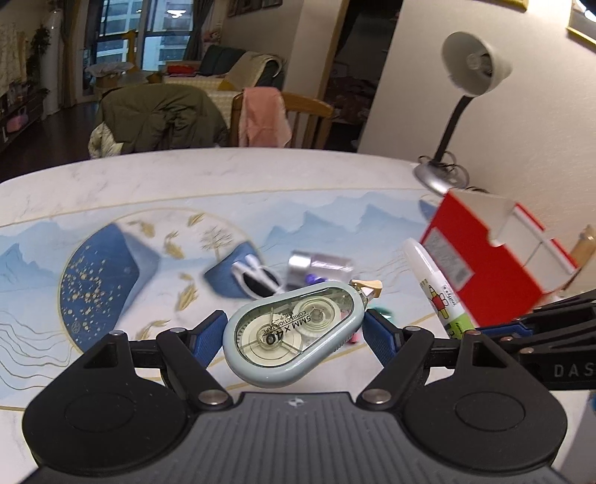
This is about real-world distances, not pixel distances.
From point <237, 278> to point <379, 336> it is 7.9 inches.
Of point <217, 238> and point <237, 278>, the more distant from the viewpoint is point <217, 238>.
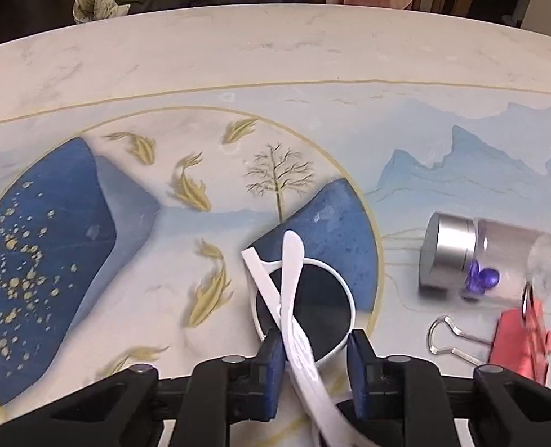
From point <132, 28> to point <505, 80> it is 15.5 inches.
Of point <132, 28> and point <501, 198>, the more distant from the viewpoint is point <132, 28>.
